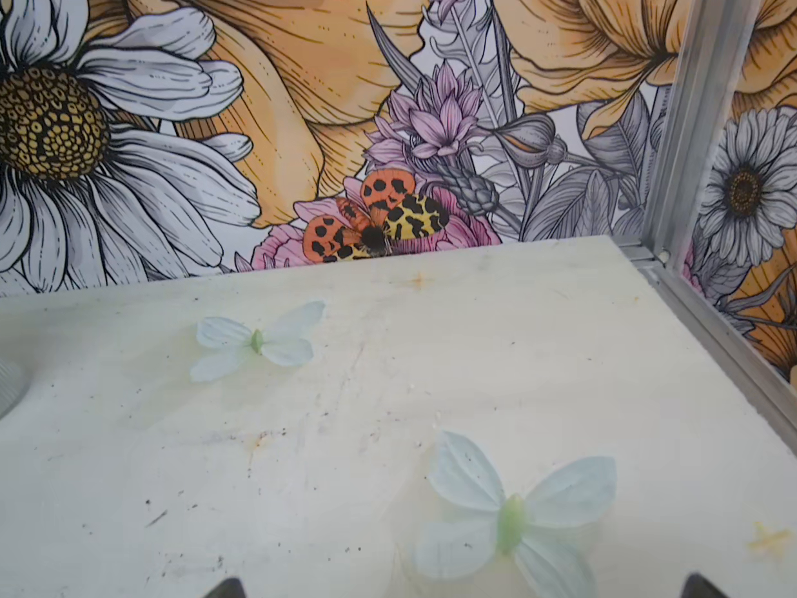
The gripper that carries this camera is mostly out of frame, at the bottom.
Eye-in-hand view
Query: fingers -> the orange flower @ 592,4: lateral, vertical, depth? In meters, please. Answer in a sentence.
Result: It needs 0.105 meters to the right, 0.167 meters up and 0.384 meters forward.
